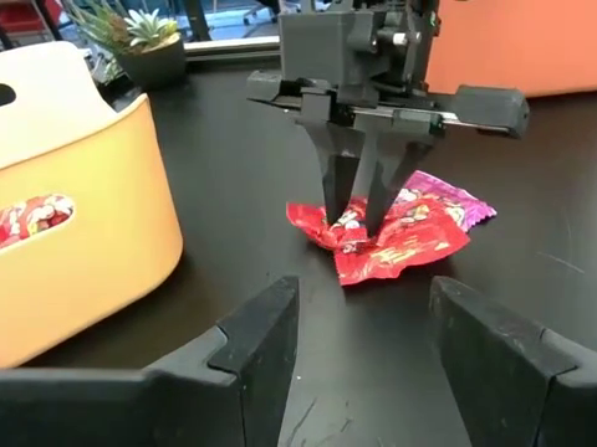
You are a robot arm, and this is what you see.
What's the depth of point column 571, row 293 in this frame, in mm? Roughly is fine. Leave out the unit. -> 216
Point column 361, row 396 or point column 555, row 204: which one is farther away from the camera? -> point column 555, row 204
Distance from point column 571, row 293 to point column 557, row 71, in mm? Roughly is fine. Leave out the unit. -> 275
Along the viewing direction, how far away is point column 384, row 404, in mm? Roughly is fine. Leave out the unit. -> 189
